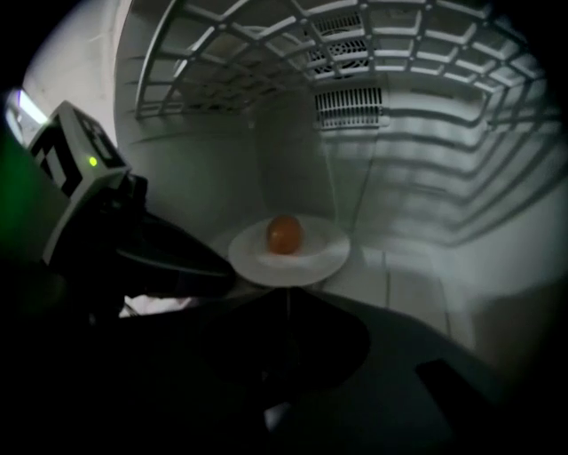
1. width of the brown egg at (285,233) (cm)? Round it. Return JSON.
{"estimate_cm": 4}
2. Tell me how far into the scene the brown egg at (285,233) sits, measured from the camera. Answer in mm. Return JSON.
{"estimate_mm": 145}
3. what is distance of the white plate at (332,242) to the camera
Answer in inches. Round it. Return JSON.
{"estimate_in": 6}
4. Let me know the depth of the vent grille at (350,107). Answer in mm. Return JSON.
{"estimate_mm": 127}
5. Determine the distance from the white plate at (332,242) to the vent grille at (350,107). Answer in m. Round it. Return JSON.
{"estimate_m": 0.17}
